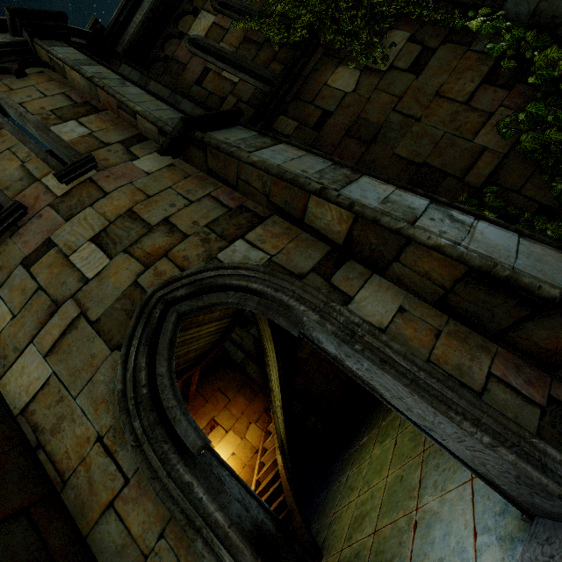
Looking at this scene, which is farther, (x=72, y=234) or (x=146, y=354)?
(x=72, y=234)

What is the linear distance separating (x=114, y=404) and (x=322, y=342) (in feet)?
6.45

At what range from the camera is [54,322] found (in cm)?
284

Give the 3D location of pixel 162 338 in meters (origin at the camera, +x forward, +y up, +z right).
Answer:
(2.76, -0.57, -1.16)

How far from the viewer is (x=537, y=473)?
194 cm

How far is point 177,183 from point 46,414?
285 centimetres

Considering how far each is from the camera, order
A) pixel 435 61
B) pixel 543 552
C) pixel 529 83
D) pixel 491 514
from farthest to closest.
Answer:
1. pixel 435 61
2. pixel 529 83
3. pixel 491 514
4. pixel 543 552

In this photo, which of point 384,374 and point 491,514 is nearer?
point 384,374

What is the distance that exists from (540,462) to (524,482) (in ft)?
0.87

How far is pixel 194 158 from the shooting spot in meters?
3.81

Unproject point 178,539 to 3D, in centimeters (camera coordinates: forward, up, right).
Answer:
(203, -187, -74)

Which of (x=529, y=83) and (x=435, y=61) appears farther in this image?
(x=435, y=61)

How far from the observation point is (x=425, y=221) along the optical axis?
8.49ft

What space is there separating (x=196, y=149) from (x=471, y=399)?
3988mm

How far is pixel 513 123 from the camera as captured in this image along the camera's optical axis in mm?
3834

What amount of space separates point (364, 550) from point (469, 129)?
6.82 metres

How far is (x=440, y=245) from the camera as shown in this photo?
7.57 feet

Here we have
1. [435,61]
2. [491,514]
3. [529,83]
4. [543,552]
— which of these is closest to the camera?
[543,552]

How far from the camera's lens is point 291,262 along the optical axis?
298cm

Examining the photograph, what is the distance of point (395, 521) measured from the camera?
14.7 feet

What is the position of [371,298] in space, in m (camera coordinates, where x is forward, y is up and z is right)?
(2.78, -0.17, 0.90)

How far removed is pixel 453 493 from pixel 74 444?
14.9ft

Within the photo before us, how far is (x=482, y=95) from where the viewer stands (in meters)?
4.02
